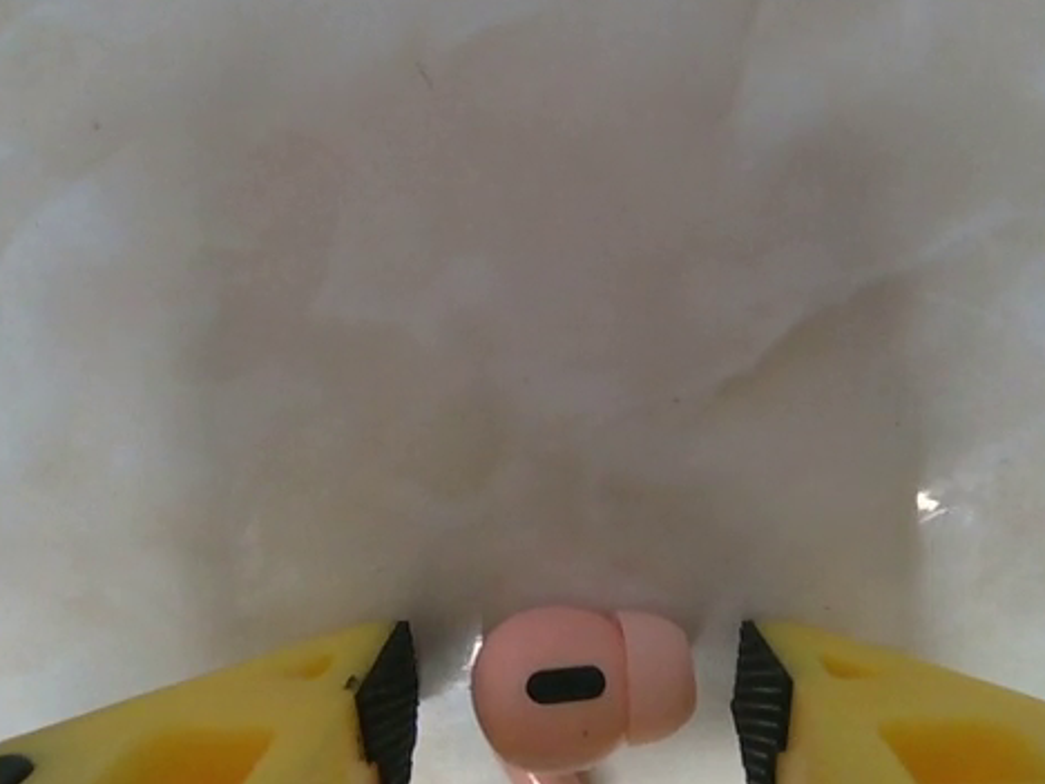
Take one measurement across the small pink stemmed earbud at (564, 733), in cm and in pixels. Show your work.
Real span: about 1.8 cm
Edges: (485, 733), (670, 733)
Apparent span = 670 - 485 = 185 px
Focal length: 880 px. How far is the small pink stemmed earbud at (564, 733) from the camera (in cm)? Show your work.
Distance = focal length * real span / apparent span = 880 * 1.8 / 185 = 8.6 cm
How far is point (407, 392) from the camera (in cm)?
8.5
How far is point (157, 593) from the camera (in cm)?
9.2
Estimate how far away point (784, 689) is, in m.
0.078
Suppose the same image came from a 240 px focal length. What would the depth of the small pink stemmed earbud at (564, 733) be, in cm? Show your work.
Distance = focal length * real span / apparent span = 240 * 1.8 / 185 = 2.3 cm
